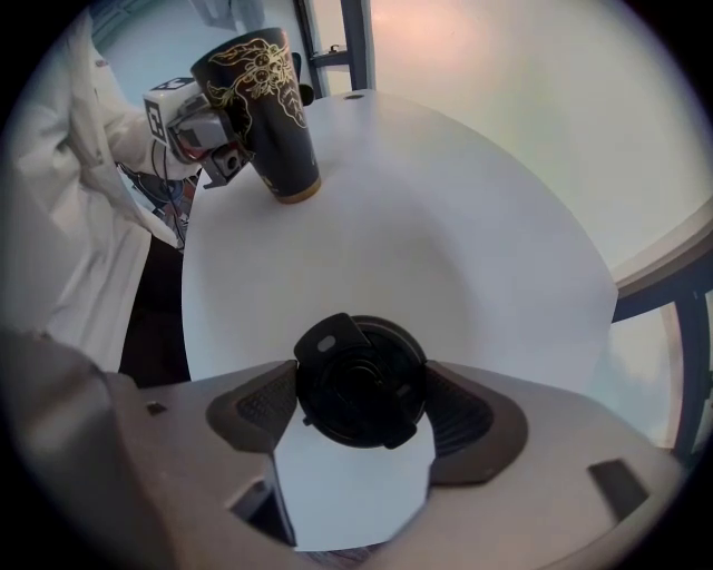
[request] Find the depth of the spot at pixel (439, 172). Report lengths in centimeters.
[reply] I'd say 21.0 centimeters.
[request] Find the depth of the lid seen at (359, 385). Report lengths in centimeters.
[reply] I'd say 8.4 centimeters.
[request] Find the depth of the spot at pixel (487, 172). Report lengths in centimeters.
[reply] I'd say 20.8 centimeters.
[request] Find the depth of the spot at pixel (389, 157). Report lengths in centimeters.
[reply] I'd say 22.7 centimeters.
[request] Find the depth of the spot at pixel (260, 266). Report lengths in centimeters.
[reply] I'd say 17.0 centimeters.
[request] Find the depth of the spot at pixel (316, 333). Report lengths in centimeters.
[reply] I'd say 9.8 centimeters.
